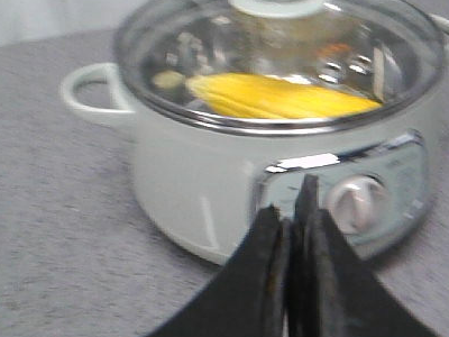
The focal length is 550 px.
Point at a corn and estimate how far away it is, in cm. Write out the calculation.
Position in the image: (232, 93)
Opposite edges: (193, 93), (375, 101)
Size in pixels = √((375 - 193)² + (101 - 93)²) = 182 px
True size ≈ 15.0 cm
Depth = focal length · true size / size in pixels = 550 · 15.0 / 182 = 45.3 cm
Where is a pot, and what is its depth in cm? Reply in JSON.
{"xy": [207, 166], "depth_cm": 32.7}
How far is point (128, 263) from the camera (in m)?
0.404
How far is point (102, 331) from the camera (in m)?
0.357
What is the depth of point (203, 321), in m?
0.073
